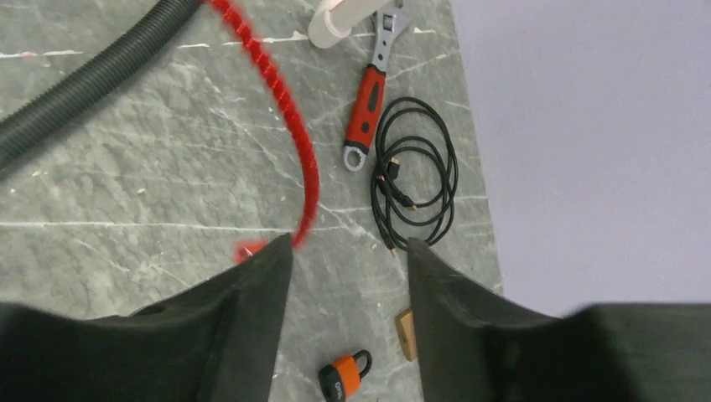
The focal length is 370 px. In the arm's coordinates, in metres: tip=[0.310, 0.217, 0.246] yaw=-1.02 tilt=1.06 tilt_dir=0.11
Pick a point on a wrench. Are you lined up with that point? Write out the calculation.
Wrench: pixel (393, 16)
Going straight down, the gripper lands at: (204, 226)
Error right in the picture ≈ 0.220 m
Error up in the picture ≈ 0.267 m
Picture right, in the arm's axes = (cos(yaw), sin(yaw)) = (cos(-1.02), sin(-1.02)) = (0.523, -0.852)
Picture up, in the arm's axes = (-sin(yaw), cos(yaw)) = (0.852, 0.523)
Move = error right × picture right + error up × picture up = 0.220 × (0.523, -0.852) + 0.267 × (0.852, 0.523) = (0.343, -0.048) m
New position = tip + move = (0.310, 0.217) + (0.343, -0.048) = (0.653, 0.169) m
Distance to move = √(0.343² + (-0.048)²) = 0.346 m
Lined up (within 0.02 m)? 0.346 ≥ 0.02, so no
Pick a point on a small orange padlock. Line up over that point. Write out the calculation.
Small orange padlock: pixel (341, 376)
Going straight down, the gripper lands at: (204, 226)
Error right in the picture ≈ 0.146 m
Error up in the picture ≈ -0.172 m
Picture right, in the arm's axes = (cos(yaw), sin(yaw)) = (cos(-1.02), sin(-1.02)) = (0.523, -0.852)
Picture up, in the arm's axes = (-sin(yaw), cos(yaw)) = (0.852, 0.523)
Move = error right × picture right + error up × picture up = 0.146 × (0.523, -0.852) + (-0.172) × (0.852, 0.523) = (-0.070, -0.214) m
New position = tip + move = (0.310, 0.217) + (-0.070, -0.214) = (0.240, 0.003) m
Distance to move = √((-0.070)² + (-0.214)²) = 0.225 m
Lined up already (within 0.02 m)? 0.225 ≥ 0.02, so no
